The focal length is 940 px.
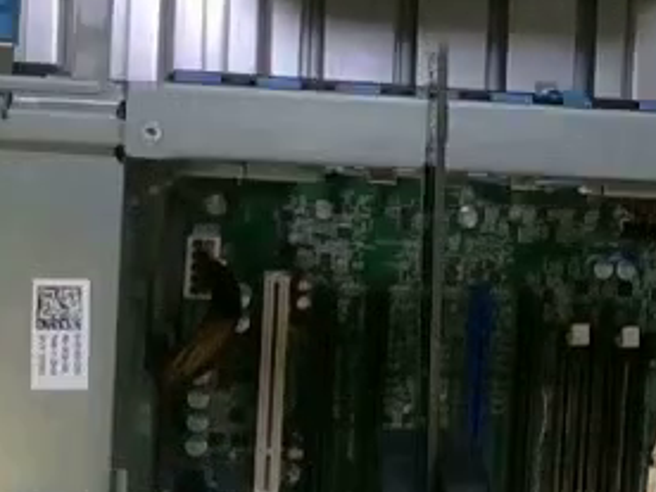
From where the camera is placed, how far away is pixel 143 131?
0.696ft

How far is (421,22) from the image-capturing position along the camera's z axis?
389 mm

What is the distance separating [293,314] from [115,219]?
15.9 cm

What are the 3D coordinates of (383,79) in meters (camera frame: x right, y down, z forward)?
(0.023, -0.070, 0.389)

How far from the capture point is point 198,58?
1.247ft

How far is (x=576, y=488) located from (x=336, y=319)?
0.398ft

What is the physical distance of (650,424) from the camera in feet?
1.285

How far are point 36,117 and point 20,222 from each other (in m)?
0.024

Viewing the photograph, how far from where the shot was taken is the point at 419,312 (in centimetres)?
37.8

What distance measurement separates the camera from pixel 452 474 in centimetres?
13.5

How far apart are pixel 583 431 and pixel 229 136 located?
0.238 m

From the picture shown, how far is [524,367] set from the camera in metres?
0.382

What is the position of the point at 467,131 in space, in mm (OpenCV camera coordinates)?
(33, -27, 219)

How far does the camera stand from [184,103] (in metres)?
0.212

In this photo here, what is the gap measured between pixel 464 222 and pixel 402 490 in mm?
254

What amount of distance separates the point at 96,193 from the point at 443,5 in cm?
22.0

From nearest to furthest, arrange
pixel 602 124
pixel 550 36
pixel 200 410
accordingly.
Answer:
1. pixel 602 124
2. pixel 200 410
3. pixel 550 36

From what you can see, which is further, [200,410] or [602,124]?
[200,410]

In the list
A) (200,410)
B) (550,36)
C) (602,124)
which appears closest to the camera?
(602,124)

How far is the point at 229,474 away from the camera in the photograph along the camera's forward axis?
372mm

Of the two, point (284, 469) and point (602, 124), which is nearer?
point (602, 124)

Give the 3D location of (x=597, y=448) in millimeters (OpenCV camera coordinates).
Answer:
(111, 83, 389)
